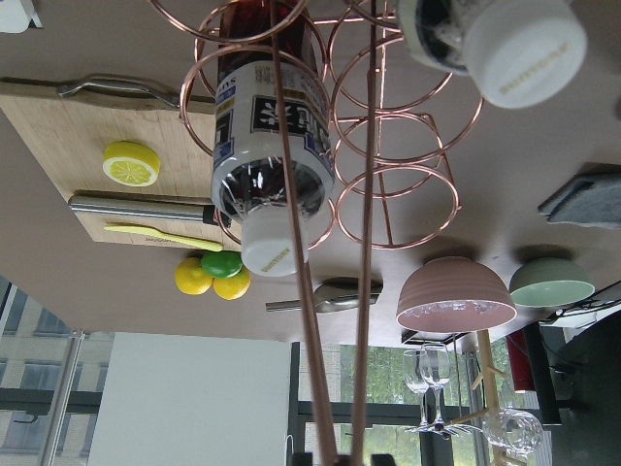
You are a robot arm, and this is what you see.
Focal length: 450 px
> Is it the case that point [130, 308] is closer to the camera than point [171, 191]?
no
> Is point [52, 100] out past 76 cm from the camera?
no
> Quick check: how far is point [127, 172] from point [130, 308]?
About 66.6 cm apart.
> I want to know how far point [613, 53] is from point [52, 100].
Just about 51.5 cm.
> Along the viewing direction, how far away is point [613, 53]?
About 38.8 cm.
> Estimate the camera's range to point [452, 123].
Looks like 47.3 cm.
> Guess how far point [617, 69] is from the lens.
Estimated at 40.3 cm.
> Let me check the distance from point [617, 69] to point [452, 123].
roughly 14.9 cm
